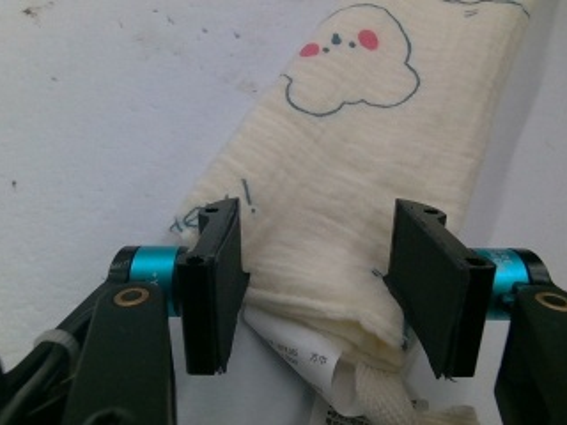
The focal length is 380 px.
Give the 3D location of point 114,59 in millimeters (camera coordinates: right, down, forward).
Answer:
(-68, -62, 153)

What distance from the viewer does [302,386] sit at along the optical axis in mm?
98

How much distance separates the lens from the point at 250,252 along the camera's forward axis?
3.75 inches

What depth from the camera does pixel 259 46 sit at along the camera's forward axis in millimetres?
165

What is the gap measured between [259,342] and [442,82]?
112mm

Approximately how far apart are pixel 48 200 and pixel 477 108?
146 millimetres

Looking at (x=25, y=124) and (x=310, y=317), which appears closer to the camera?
(x=310, y=317)

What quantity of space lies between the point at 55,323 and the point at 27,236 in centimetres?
3.0

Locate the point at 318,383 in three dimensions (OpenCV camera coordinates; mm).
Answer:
(7, 36, 81)

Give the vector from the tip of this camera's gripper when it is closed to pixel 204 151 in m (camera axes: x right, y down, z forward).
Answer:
(-0.037, -0.028, 0.021)

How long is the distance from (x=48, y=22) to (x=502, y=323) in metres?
0.20

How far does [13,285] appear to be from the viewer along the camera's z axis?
4.13 inches

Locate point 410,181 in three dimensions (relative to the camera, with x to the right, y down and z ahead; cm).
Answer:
(3.5, -0.9, 10.8)

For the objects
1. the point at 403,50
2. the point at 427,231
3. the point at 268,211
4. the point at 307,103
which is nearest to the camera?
the point at 427,231

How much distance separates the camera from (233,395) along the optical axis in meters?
0.10

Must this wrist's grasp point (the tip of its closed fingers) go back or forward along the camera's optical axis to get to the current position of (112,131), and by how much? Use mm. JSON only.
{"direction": "forward", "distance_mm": 22}

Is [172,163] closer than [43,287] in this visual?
No

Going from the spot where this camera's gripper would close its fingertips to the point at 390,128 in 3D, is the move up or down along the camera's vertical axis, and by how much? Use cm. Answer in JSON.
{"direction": "up", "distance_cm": 3.3}

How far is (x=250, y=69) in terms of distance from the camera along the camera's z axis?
0.16 m

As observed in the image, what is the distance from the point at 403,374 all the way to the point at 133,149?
0.11 metres

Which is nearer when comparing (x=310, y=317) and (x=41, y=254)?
(x=310, y=317)

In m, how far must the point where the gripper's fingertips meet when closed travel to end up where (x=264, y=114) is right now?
0.04

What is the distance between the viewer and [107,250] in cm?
11.2

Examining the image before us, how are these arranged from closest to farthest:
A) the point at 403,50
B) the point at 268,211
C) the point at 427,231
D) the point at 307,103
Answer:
the point at 427,231
the point at 268,211
the point at 307,103
the point at 403,50

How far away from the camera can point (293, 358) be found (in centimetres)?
8.6

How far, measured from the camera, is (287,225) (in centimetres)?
9.9

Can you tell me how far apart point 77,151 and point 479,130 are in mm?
137
